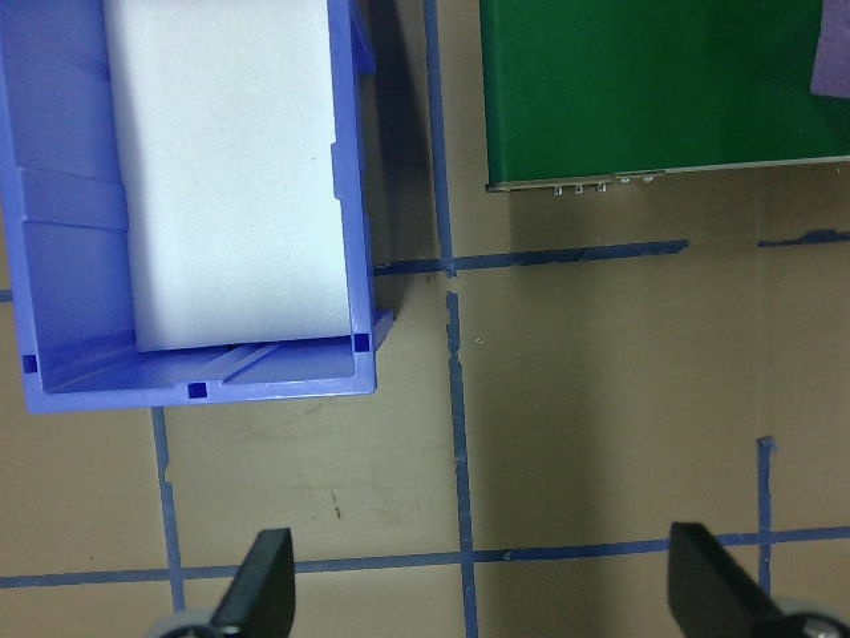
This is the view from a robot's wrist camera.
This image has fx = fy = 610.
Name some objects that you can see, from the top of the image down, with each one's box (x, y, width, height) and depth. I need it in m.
white foam sheet: [104, 0, 247, 351], 0.429 m
blue plastic bin: [0, 0, 392, 412], 0.372 m
green box: [481, 0, 369, 190], 0.386 m

